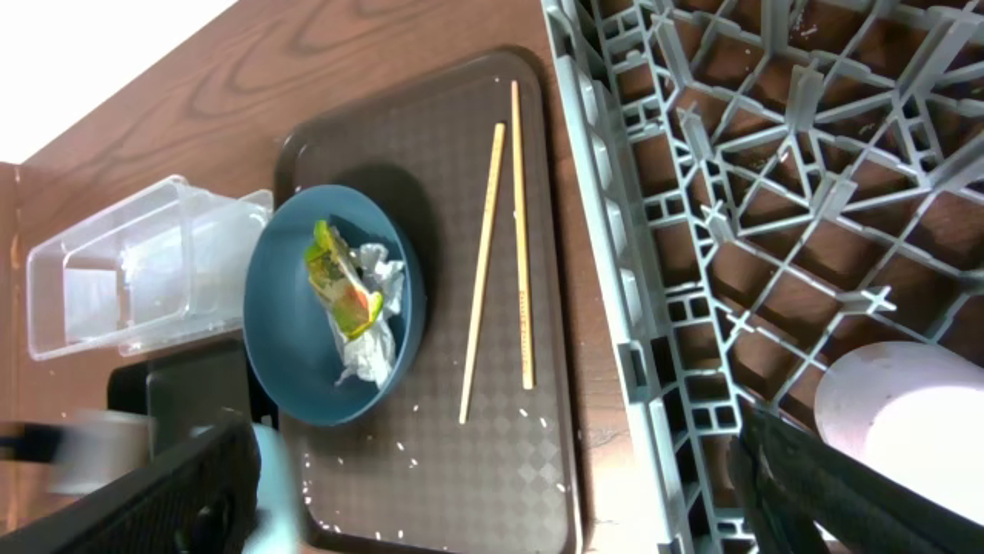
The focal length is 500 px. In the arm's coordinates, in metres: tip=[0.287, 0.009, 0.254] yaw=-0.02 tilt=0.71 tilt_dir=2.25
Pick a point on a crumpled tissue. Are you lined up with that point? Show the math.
Crumpled tissue: at (369, 333)
Where the gripper would land if it went straight down: (682, 364)
Offset right in the picture: about -0.236 m
Offset up in the picture: about 0.016 m
Picture right, in the arm's axes = (cos(yaw), sin(yaw)) = (cos(-0.02), sin(-0.02)) = (1.000, -0.020)
Picture up, in the arm's axes = (-sin(yaw), cos(yaw)) = (0.020, 1.000)
Move = offset right * picture right + offset up * picture up = -0.236 * (1.000, -0.020) + 0.016 * (0.020, 1.000) = (-0.236, 0.021) m
Target = tip + move = (0.287, 0.009) + (-0.236, 0.021) = (0.051, 0.030) m
Distance to move = sqrt((-0.236)^2 + 0.021^2) = 0.237 m
Lined up (within 0.02 m)? 0.237 >= 0.02, so no
